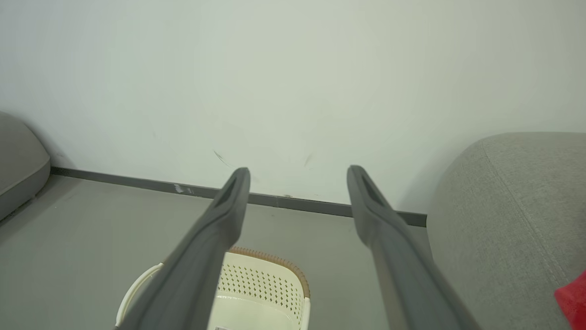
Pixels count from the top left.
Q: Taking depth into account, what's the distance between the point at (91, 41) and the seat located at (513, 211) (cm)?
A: ~86.0 cm.
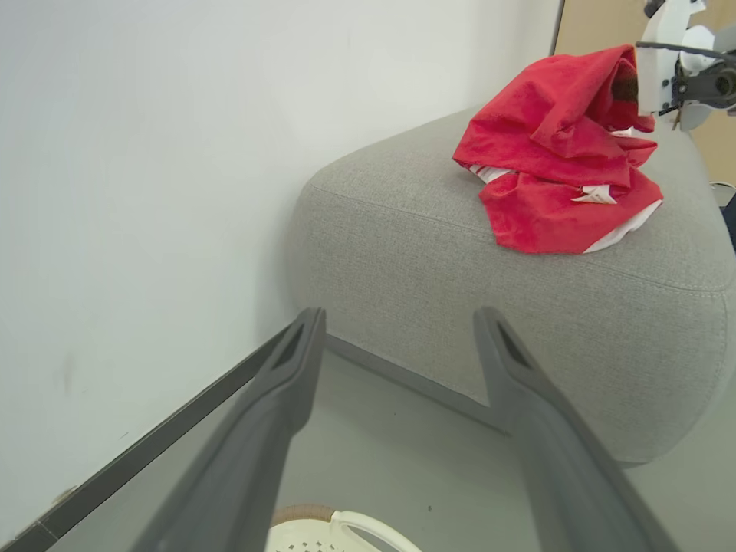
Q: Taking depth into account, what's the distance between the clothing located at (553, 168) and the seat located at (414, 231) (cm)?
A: ~15.6 cm.
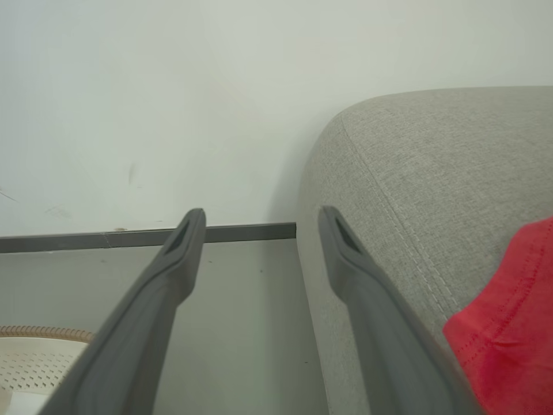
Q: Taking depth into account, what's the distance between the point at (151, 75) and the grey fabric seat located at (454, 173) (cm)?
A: ~35.3 cm.
